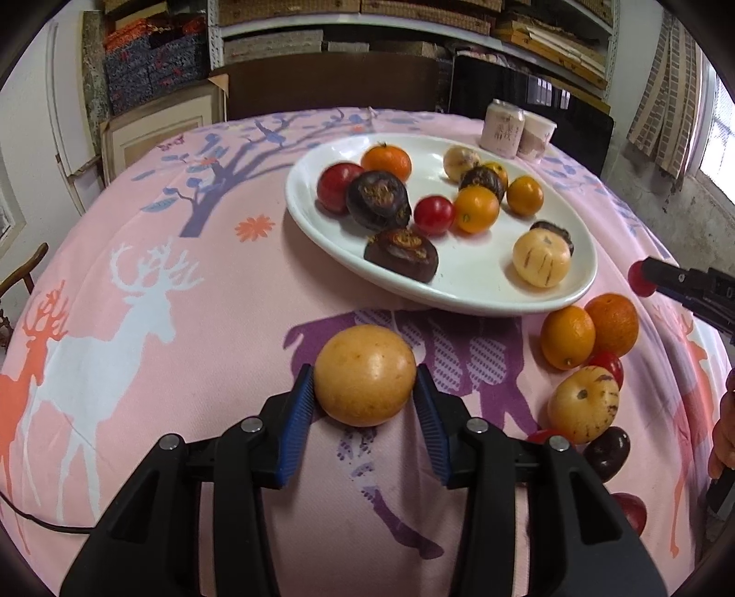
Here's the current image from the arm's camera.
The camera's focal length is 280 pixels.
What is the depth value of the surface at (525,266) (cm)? approx. 15.5 cm
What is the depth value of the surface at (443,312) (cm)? approx. 16.3 cm
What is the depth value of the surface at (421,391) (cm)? approx. 10.2 cm
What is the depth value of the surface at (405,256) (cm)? approx. 14.2 cm
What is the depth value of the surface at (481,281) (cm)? approx. 16.8 cm
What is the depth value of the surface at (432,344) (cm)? approx. 14.9 cm
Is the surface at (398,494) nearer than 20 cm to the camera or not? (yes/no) yes
